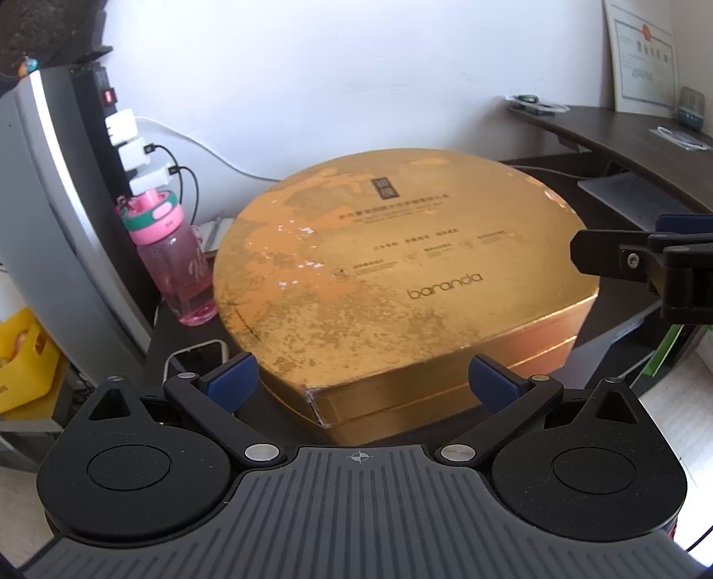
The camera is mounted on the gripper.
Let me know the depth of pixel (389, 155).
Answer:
41.0 centimeters
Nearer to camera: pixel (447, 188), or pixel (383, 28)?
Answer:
pixel (447, 188)
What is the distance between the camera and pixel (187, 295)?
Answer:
35.4 centimeters
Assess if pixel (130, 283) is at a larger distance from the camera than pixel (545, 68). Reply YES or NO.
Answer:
NO
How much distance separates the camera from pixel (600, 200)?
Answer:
48.8 centimeters
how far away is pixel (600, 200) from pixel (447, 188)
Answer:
38.4 centimeters
